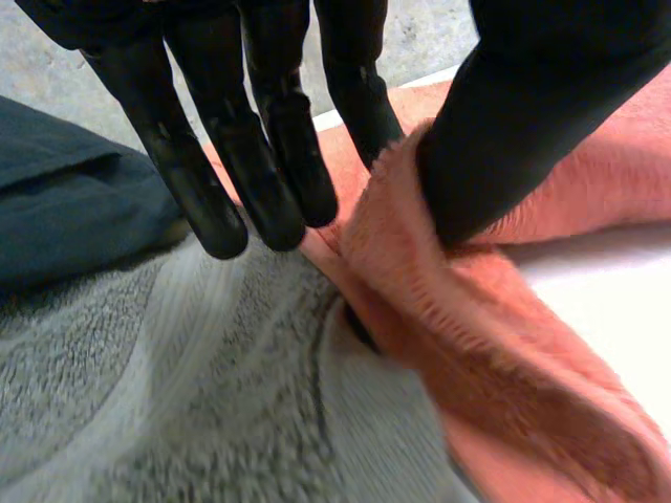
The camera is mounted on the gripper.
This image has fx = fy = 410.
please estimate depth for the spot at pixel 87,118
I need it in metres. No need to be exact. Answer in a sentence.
The distance from the camera to the spot at pixel 87,118 is 0.51 metres.
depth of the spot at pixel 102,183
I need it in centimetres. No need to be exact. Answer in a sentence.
Looking through the camera, the spot at pixel 102,183 is about 21 centimetres away.
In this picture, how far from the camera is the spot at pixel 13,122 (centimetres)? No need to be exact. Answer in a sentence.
The spot at pixel 13,122 sits 19 centimetres from the camera.
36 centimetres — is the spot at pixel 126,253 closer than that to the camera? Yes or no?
Yes
